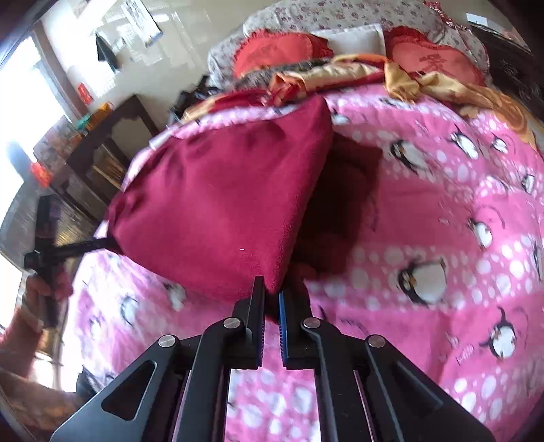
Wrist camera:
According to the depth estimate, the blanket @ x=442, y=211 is 6.4 inches from the camera.
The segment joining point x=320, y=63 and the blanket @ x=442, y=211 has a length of 14.7 inches.
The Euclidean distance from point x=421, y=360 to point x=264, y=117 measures 15.7 inches.
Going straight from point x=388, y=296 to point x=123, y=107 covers 77.0 inches.
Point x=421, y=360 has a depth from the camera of 4.5 inches.
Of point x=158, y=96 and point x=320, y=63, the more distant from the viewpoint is point x=158, y=96.
